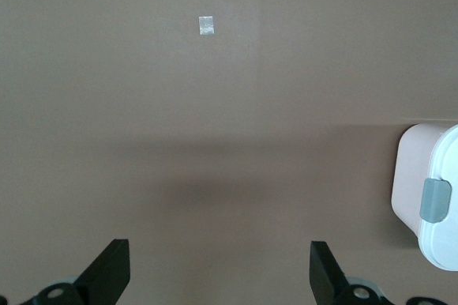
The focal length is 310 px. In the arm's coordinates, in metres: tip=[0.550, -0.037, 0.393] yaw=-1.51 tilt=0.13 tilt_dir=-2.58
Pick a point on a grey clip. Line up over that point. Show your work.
Grey clip: at (437, 194)
Spot straight below the gripper: (220, 123)
Offset right in the picture ≈ 0.309 m
Offset up in the picture ≈ -0.089 m
Picture right, in the arm's axes = (cos(yaw), sin(yaw)) = (cos(-1.51), sin(-1.51)) = (0.061, -0.998)
Picture up, in the arm's axes = (-sin(yaw), cos(yaw)) = (0.998, 0.061)
Move = offset right · picture right + offset up · picture up = 0.309 · (0.061, -0.998) + (-0.089) · (0.998, 0.061) = (-0.070, -0.314) m
Target = tip + move = (0.550, -0.037) + (-0.070, -0.314) = (0.480, -0.351) m
Length of the move = √((-0.070)² + (-0.314)²) = 0.322 m
Lined up before the move (within 0.02 m)? 0.322 ≥ 0.02, so no
